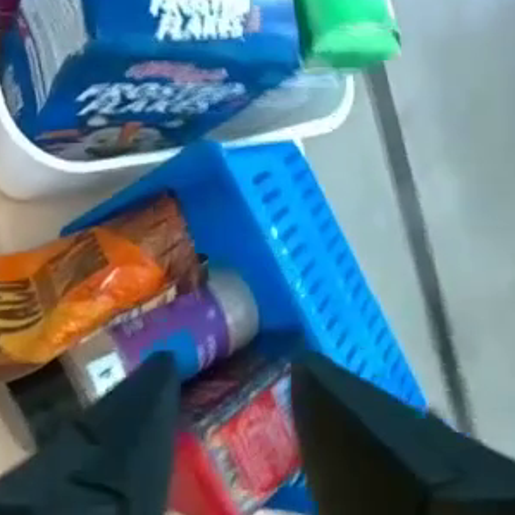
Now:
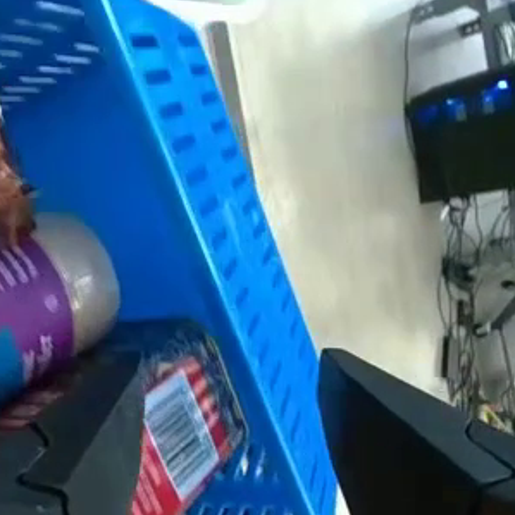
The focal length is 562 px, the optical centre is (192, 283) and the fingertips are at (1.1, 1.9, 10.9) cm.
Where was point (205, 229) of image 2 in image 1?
[304, 283]
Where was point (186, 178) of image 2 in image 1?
[289, 255]
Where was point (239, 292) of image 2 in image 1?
[329, 319]
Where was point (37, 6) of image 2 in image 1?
[206, 169]
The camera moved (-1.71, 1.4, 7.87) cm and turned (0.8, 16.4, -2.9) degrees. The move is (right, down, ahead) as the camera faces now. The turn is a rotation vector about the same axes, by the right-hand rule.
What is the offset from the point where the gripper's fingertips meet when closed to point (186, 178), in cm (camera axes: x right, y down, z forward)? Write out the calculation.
Same point in image 1: (289, 255)
Lens distortion: small
Corrected for the turn = (289, 255) rotated by (-0.8, -16.4, 2.9) degrees = (128, 264)
Parallax in y = 264 - 178 = 86 px
Pixels from centre = 264 - 283 = -19 px
Depth = (focal length * move down - pixels from centre * move ahead) / parallax = (562 * 1.4 - (-19) * 7.87) / 86 = (786.8 - (-149.53)) / 86 = 936.33 / 86 = 10.9 cm
Right of the camera = (x - centre x) * depth / focal length = (186 - 192) * 10.9 / 562 = -0.1 cm
Down from the camera = (y - centre y) * depth / focal length = (178 - 283) * 10.9 / 562 = -2.0 cm
Offset = (right, down, depth) - fingertips = (-0.1, -2.0, 10.9) - (1.1, 1.9, 10.9) = (-1.2, -3.9, 0.0) cm
Is that point where the fingertips would close? no
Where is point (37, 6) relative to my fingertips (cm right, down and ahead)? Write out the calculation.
Same point in image 1: (206, 169)
Lens distortion: small
Corrected for the turn = (206, 169) rotated by (-0.8, -16.4, 2.9) degrees = (48, 170)
Parallax in y = 170 - 6 = 164 px
Pixels from centre = 170 - 283 = -113 px
Depth = (focal length * move down - pixels from centre * move ahead) / parallax = (562 * 1.4 - (-113) * 7.87) / 164 = (786.8 - (-889.31)) / 164 = 1676.11 / 164 = 10.2 cm
Right of the camera = (x - centre x) * depth / focal length = (37 - 192) * 10.2 / 562 = -2.8 cm
Down from the camera = (y - centre y) * depth / focal length = (6 - 283) * 10.2 / 562 = -5.0 cm
Offset = (right, down, depth) - fingertips = (-2.8, -5.0, 10.2) - (1.1, 1.9, 10.9) = (-3.9, -6.9, -0.7) cm
Is that point where the fingertips would close? no
